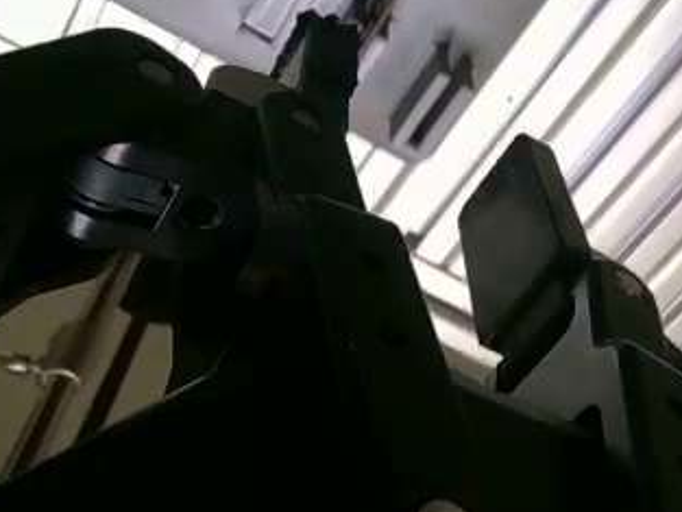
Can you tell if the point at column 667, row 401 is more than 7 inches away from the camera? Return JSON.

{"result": false}

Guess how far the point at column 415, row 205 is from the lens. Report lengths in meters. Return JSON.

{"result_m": 0.361}

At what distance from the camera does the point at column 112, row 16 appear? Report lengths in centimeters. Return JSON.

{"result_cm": 32.0}

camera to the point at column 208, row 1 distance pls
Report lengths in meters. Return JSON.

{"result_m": 0.304}

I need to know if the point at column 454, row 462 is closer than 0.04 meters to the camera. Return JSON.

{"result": false}

